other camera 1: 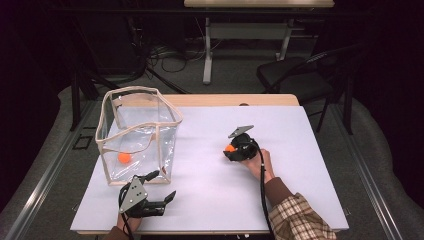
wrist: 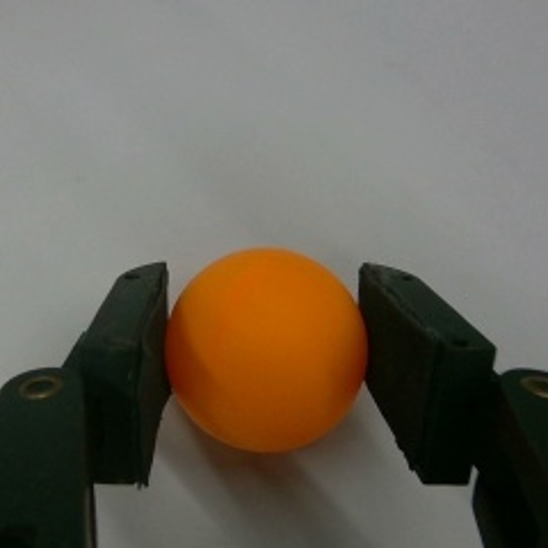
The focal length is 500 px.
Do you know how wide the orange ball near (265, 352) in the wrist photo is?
Roughly 3.4 cm.
